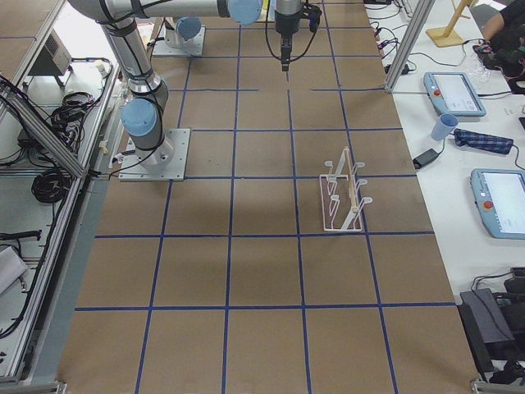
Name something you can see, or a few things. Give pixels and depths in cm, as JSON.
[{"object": "wooden stand", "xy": [441, 37], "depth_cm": 171.1}, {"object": "blue cup on desk", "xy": [445, 122], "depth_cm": 130.1}, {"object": "white wire cup rack", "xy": [342, 206], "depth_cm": 111.5}, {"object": "aluminium frame post", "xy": [421, 16], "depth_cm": 110.1}, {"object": "black desk power brick", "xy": [427, 156], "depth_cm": 129.2}]
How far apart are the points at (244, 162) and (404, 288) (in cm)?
71.8
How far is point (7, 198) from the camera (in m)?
1.872
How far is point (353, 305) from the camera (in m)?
0.945
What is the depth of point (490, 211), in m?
1.146
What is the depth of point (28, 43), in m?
1.554
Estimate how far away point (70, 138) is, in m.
2.067
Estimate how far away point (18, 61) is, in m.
1.485
